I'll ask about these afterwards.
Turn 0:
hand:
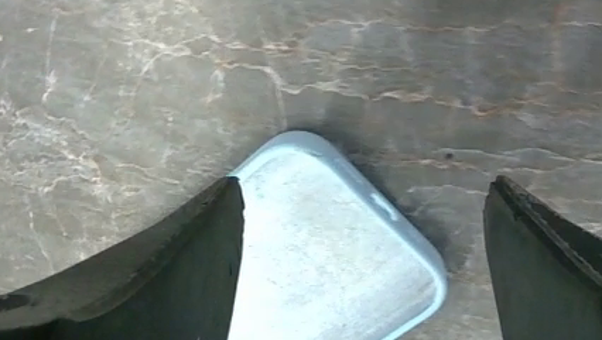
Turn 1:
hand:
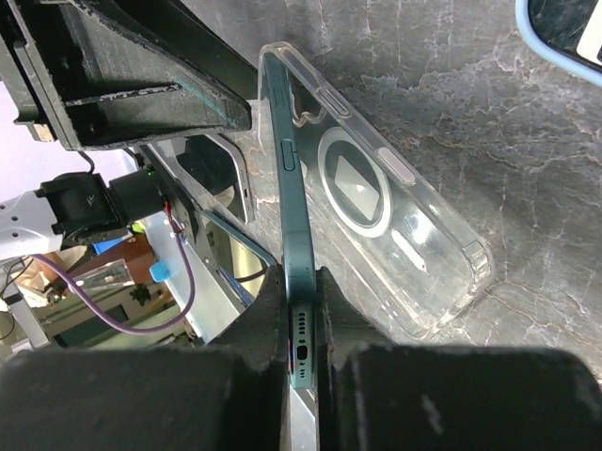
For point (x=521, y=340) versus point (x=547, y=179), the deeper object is point (x=521, y=340).
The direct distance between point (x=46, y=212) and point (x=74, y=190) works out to 1.7 inches.
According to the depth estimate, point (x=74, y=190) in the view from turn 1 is 19.5 inches from the camera.
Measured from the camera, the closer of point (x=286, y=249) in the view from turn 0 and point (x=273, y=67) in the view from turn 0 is point (x=273, y=67) in the view from turn 0.
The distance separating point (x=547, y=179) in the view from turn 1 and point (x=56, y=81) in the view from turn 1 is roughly 7.5 inches.
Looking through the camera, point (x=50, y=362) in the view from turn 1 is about 1.4 inches away.
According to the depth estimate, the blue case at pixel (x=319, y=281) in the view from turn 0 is 8.2 inches from the camera.
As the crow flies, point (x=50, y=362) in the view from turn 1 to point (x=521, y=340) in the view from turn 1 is 6.4 inches.
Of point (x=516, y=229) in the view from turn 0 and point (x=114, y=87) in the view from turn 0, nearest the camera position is point (x=516, y=229) in the view from turn 0.
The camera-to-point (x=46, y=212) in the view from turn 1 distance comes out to 18.4 inches.
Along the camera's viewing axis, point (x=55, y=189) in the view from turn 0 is 8.7 inches out.
